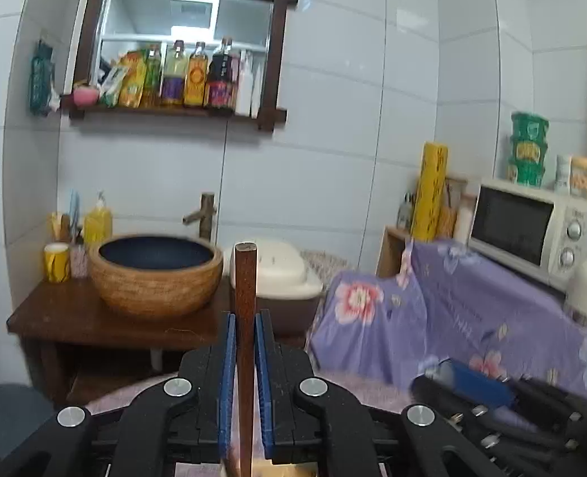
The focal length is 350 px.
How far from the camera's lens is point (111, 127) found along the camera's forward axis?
1.005 metres

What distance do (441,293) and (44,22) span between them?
1480 millimetres

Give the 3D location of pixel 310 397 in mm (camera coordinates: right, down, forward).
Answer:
(5, 37, 76)

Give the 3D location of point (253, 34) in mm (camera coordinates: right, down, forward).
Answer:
(-123, -731, 1077)

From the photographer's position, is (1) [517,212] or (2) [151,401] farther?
(1) [517,212]

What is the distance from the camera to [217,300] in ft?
3.210

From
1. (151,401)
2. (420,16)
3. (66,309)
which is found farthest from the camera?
(420,16)

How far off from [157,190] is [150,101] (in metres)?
0.312

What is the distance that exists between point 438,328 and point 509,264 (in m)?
0.309

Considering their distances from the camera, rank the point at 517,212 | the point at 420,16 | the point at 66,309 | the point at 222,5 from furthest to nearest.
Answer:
1. the point at 420,16
2. the point at 222,5
3. the point at 517,212
4. the point at 66,309

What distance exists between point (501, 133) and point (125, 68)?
1.294 metres

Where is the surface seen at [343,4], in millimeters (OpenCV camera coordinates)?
(231, -913, 1127)

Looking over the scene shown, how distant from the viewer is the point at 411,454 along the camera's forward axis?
60 mm

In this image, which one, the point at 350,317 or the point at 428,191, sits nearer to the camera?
the point at 350,317

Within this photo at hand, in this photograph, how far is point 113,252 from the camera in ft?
3.037

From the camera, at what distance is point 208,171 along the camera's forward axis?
45.34 inches

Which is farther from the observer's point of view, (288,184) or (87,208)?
(288,184)

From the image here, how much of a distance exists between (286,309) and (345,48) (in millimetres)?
995

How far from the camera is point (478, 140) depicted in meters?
1.149

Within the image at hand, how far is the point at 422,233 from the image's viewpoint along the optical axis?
1.229 meters

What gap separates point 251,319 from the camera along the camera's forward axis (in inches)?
4.58

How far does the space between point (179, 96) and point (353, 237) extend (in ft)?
2.799

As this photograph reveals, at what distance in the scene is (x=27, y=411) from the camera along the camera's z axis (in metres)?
0.636
